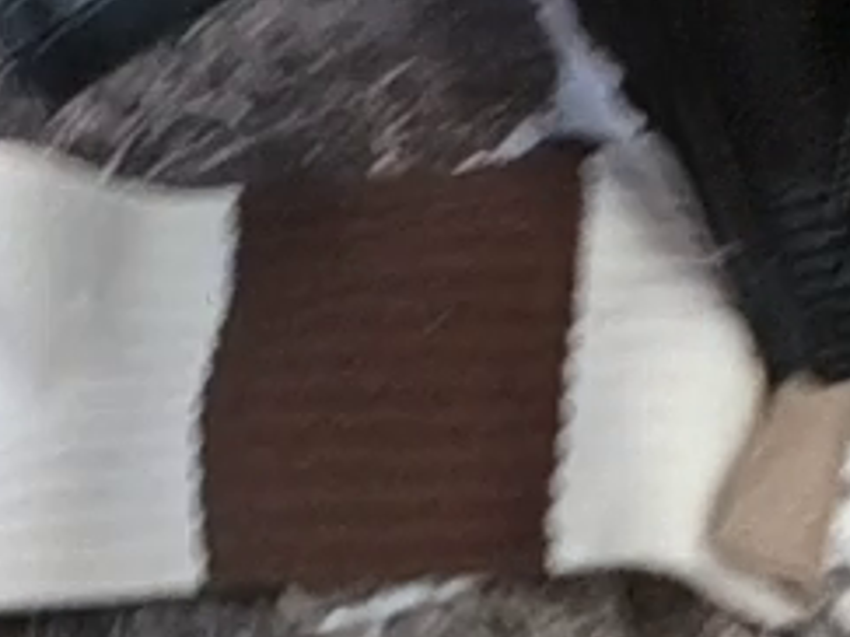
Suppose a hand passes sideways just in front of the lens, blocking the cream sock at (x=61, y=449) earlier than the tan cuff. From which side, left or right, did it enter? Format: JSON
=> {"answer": "left"}
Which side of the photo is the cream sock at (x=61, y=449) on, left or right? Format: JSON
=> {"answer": "left"}
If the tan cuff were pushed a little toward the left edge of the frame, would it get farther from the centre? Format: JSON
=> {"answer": "no"}
